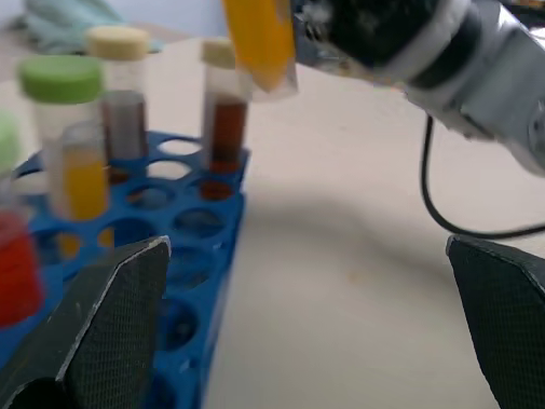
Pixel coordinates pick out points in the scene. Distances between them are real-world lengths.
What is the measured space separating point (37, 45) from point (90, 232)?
543mm

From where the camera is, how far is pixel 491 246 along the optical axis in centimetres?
8.8

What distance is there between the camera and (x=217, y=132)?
0.864ft

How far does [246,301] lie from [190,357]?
9.0cm

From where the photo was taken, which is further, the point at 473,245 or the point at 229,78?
the point at 229,78

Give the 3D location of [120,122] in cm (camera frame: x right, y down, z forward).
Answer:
(-9.3, -5.0, 26.0)

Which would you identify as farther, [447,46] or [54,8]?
[54,8]

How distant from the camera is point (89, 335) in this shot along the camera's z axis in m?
0.062

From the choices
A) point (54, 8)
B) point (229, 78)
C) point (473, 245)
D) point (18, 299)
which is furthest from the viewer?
point (54, 8)

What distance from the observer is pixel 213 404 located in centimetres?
18.5

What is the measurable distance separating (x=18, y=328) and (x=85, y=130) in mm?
89

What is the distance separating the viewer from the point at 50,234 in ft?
0.684

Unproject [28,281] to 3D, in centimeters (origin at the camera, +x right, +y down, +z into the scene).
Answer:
(-9.1, 2.9, 15.7)

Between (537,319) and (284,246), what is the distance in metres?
0.225

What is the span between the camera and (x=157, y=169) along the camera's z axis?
0.909ft

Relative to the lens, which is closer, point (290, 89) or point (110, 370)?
point (110, 370)

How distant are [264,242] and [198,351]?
0.456 feet

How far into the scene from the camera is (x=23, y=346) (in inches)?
2.36

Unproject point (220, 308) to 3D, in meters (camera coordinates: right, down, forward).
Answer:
(-0.027, 0.056, 0.226)

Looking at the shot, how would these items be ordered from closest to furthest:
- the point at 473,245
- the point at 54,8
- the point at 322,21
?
the point at 473,245 → the point at 322,21 → the point at 54,8

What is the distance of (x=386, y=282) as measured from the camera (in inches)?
10.67

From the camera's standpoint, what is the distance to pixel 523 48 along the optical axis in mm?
208

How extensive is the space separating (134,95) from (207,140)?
51mm
